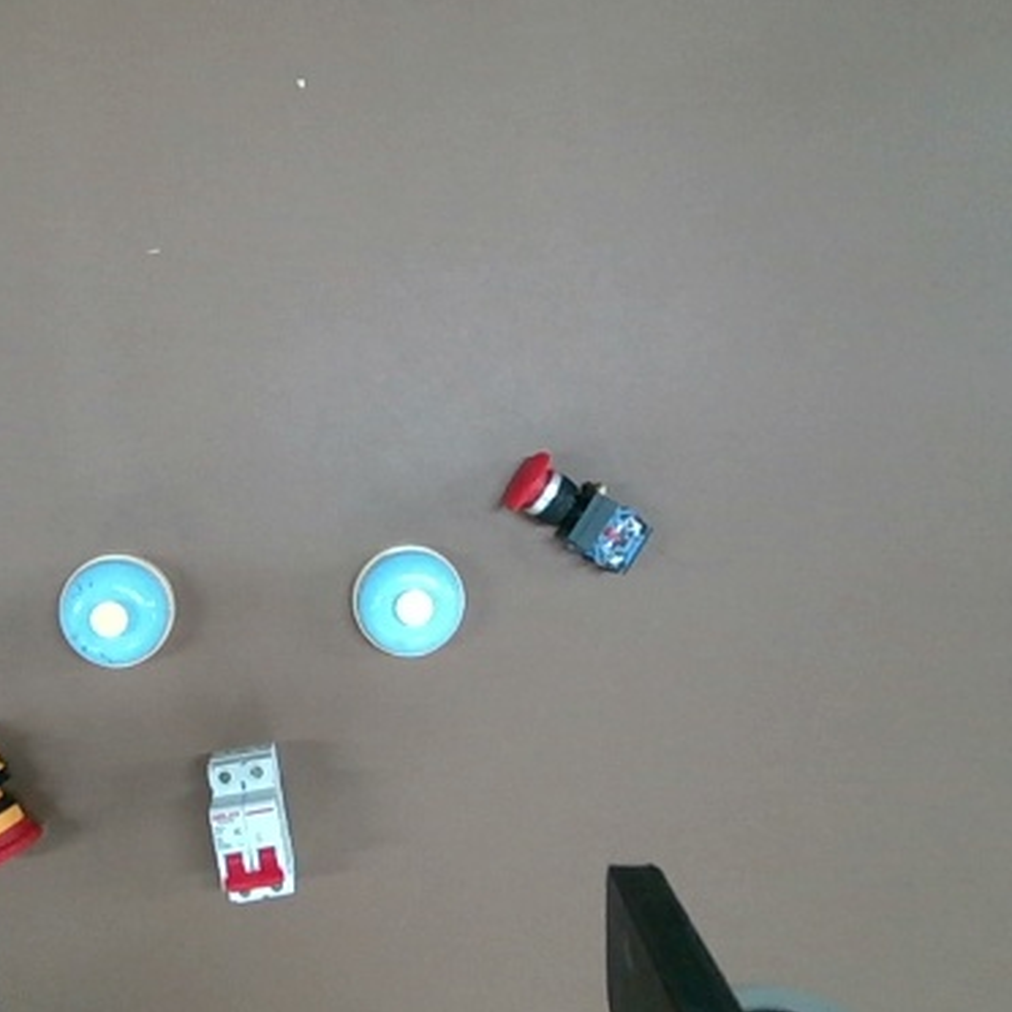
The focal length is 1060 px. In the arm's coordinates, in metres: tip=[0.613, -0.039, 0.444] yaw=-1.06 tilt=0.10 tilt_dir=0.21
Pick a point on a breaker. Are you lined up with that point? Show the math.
Breaker: pixel (246, 822)
Going straight down, the gripper lands at: (316, 595)
Offset right in the image ≈ -0.038 m
Offset up in the image ≈ -0.112 m
Image right, in the arm's axes = (cos(yaw), sin(yaw)) = (cos(-1.06), sin(-1.06)) = (0.489, -0.872)
Image up, in the arm's axes = (-sin(yaw), cos(yaw)) = (0.872, 0.489)
Move = offset right × image right + offset up × image up = -0.038 × (0.489, -0.872) + (-0.112) × (0.872, 0.489) = (-0.116, -0.022) m
New position = tip + move = (0.613, -0.039) + (-0.116, -0.022) = (0.497, -0.061) m
Length of the move = √((-0.116)² + (-0.022)²) = 0.118 m
Lined up (within 0.02 m)? 0.118 ≥ 0.02, so no
